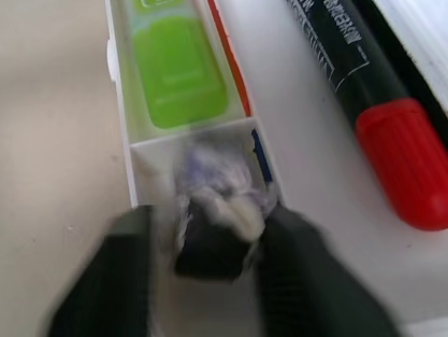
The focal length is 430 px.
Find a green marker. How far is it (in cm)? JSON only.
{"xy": [181, 79], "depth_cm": 11.9}
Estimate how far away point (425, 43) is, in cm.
13.0
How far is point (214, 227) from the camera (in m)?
0.086
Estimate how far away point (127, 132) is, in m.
0.121
